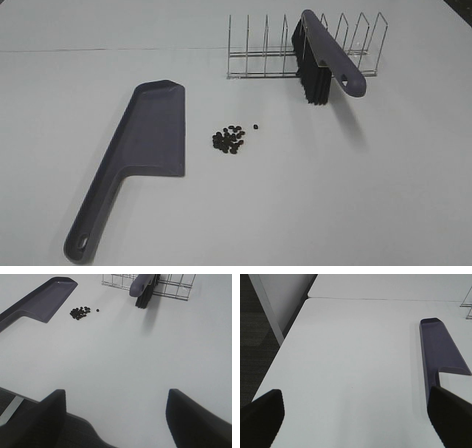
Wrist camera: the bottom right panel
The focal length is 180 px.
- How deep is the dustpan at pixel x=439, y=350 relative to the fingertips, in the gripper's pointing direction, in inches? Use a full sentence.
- The dustpan at pixel x=439, y=350 lies ahead of the gripper tips, along the gripper axis, by 13.8 inches.
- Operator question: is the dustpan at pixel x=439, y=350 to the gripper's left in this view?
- no
